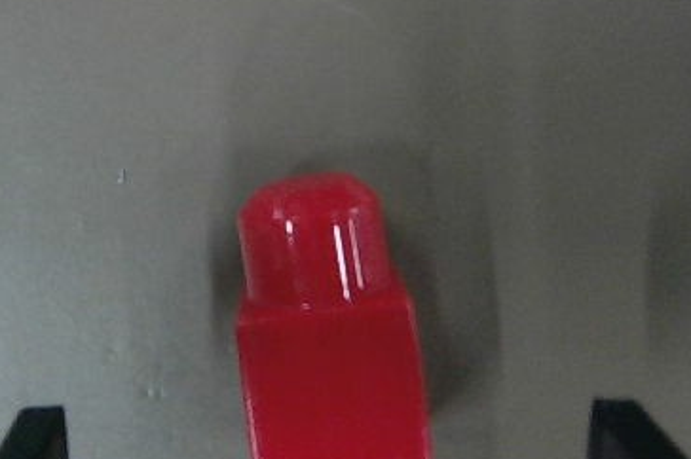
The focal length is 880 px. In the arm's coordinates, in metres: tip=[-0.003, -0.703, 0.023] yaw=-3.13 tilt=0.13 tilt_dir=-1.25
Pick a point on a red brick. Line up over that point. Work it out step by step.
Red brick: pixel (329, 384)
Where the gripper would land: (323, 425)
Offset right in the image ≈ 0.001 m
Offset up in the image ≈ 0.011 m
Image right, in the arm's axes = (cos(yaw), sin(yaw)) = (cos(-3.13), sin(-3.13)) = (-1.000, -0.012)
Image up, in the arm's axes = (-sin(yaw), cos(yaw)) = (0.012, -1.000)
Move = offset right × image right + offset up × image up = 0.001 × (-1.000, -0.012) + 0.011 × (0.012, -1.000) = (-0.001, -0.011) m
New position = tip + move = (-0.003, -0.703) + (-0.001, -0.011) = (-0.004, -0.714) m
Distance to move = √((-0.001)² + (-0.011)²) = 0.011 m
Lined up before the move (within 0.02 m)? 0.011 < 0.02, so yes
